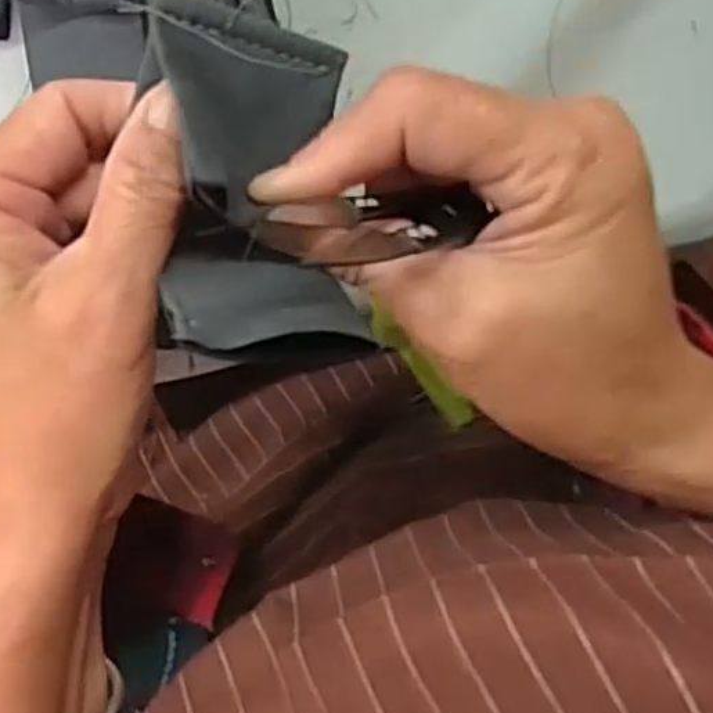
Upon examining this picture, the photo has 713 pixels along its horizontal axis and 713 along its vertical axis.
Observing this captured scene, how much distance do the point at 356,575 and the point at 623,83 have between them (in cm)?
21.4

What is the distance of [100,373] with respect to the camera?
0.19 metres

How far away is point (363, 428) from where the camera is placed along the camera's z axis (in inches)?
14.76

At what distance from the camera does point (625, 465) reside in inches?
8.86

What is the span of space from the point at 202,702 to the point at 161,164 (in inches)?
4.96

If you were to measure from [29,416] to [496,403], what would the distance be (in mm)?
105

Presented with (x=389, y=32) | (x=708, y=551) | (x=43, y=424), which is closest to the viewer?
(x=43, y=424)

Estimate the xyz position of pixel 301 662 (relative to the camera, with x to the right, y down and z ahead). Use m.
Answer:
(-0.013, 0.069, 0.212)

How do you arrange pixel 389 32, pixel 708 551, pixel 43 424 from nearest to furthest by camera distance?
1. pixel 43 424
2. pixel 708 551
3. pixel 389 32

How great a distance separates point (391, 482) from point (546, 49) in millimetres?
175

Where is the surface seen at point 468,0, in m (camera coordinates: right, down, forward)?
(0.042, -0.136, 0.342)

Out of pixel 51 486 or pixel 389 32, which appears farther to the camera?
pixel 389 32

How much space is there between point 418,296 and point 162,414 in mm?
236

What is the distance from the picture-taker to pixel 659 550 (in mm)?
230

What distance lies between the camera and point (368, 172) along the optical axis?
0.20 metres

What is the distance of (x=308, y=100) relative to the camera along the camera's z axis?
0.678 ft

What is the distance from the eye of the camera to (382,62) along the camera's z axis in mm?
341

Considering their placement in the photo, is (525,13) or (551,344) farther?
(525,13)

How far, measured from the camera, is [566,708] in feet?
0.60

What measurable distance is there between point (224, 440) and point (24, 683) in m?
0.19

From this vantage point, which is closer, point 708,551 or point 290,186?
point 290,186

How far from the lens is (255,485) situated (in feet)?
1.23

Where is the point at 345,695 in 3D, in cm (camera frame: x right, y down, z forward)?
(-0.3, 7.3, 20.4)
